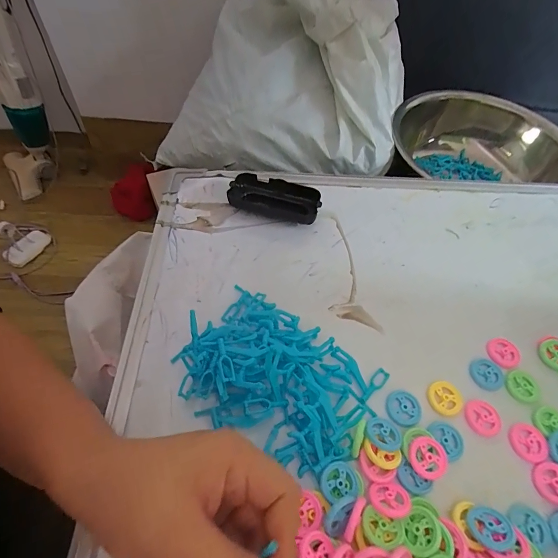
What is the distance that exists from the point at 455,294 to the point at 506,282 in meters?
0.072

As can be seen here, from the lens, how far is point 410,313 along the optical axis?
361 millimetres

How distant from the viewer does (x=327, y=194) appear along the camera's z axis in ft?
1.507

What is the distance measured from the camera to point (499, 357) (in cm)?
33.5

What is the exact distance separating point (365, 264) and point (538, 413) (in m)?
0.211

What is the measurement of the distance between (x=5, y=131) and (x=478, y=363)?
1.581 meters

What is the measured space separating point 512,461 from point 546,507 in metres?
0.035

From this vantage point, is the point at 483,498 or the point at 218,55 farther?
the point at 218,55

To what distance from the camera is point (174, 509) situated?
17.2cm

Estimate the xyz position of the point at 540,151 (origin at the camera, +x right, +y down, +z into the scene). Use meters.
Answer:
(0.521, -0.254, 0.677)

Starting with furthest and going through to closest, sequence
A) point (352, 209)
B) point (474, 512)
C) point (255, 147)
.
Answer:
point (255, 147) → point (352, 209) → point (474, 512)

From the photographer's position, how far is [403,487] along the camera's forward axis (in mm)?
262

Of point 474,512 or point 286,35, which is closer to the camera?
point 474,512

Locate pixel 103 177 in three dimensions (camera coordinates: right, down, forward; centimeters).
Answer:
(-59.6, -34.4, 115.6)

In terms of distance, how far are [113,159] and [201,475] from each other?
1.204 metres

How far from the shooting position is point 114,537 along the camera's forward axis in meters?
0.168

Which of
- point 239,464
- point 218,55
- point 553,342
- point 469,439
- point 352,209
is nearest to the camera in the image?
point 239,464

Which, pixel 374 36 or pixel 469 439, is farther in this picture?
pixel 374 36

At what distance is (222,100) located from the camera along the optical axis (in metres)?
0.676

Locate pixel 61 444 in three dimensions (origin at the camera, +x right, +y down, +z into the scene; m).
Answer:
(-0.125, 0.096, 0.196)

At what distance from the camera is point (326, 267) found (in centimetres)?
38.7

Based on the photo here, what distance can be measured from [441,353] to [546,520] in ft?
0.461

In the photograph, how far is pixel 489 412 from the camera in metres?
0.302
